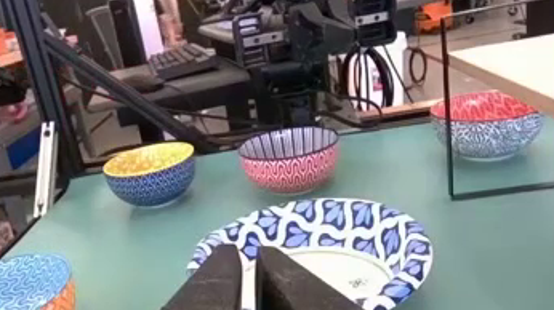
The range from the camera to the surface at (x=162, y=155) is 66.9 cm.
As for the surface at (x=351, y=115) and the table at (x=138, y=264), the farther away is the surface at (x=351, y=115).
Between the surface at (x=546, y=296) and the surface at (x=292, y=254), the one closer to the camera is the surface at (x=546, y=296).
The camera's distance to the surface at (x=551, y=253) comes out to 41.1 cm.
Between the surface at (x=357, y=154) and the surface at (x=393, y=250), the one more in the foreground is the surface at (x=393, y=250).
